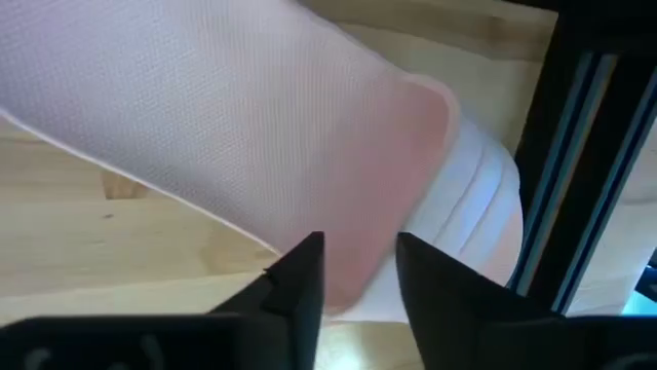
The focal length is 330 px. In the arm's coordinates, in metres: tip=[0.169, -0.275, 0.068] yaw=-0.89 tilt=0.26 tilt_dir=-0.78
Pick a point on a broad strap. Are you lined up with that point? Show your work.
Broad strap: pixel (412, 144)
Going straight down, the gripper lands at: (316, 183)
Offset right in the picture ~ 0.045 m
Offset up in the picture ~ 0.021 m
Picture right, in the arm's axes = (cos(yaw), sin(yaw)) = (cos(-0.89), sin(-0.89)) = (0.629, -0.777)
Picture up, in the arm's axes = (-sin(yaw), cos(yaw)) = (0.777, 0.629)
Move = offset right * picture right + offset up * picture up = 0.045 * (0.629, -0.777) + 0.021 * (0.777, 0.629) = (0.045, -0.022) m
Target = tip + move = (0.169, -0.275) + (0.045, -0.022) = (0.214, -0.297) m
Length of the move = sqrt(0.045**2 + (-0.022)**2) = 0.050 m
Lined up (within 0.02 m)? 0.050 >= 0.02, so no
